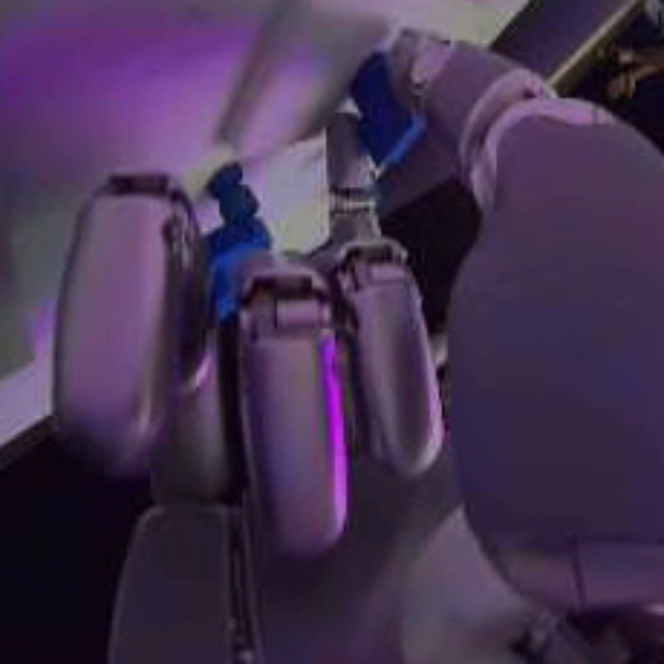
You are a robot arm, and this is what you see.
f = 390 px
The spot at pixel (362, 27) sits 11 cm from the camera.
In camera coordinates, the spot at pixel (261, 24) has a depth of 9 cm.
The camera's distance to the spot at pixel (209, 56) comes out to 9 cm.
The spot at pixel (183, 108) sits 10 cm from the camera.
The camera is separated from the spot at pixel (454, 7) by 13 cm.
